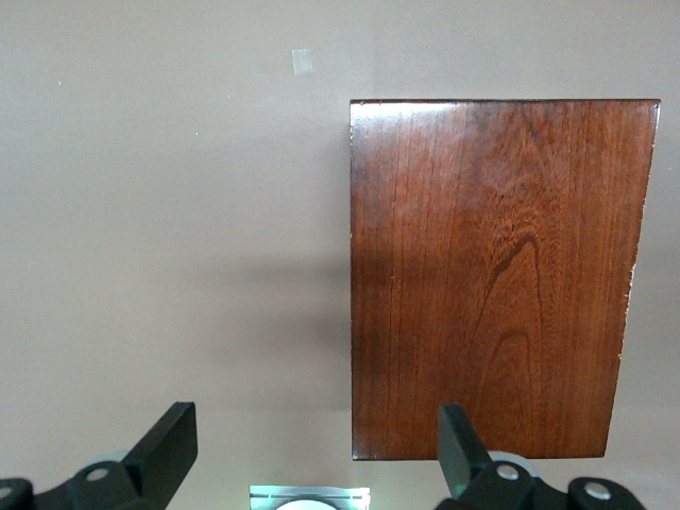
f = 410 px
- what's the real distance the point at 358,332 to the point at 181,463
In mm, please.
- 250 millimeters
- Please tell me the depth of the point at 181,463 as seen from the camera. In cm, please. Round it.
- 14 centimeters
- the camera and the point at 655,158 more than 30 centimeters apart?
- yes
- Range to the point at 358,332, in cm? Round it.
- 38 centimeters
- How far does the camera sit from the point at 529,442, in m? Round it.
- 0.41 meters
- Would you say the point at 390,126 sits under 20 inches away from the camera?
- yes
